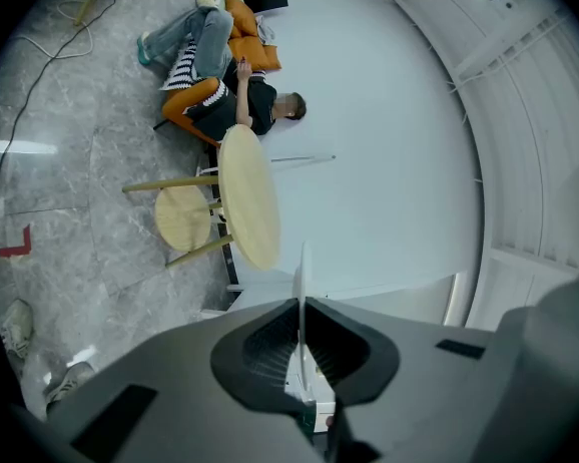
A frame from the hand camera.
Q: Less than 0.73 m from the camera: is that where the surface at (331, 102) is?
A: No.
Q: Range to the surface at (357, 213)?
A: 1115 mm.
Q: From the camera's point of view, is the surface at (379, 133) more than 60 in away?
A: No.
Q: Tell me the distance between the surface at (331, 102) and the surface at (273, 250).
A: 1265 mm.
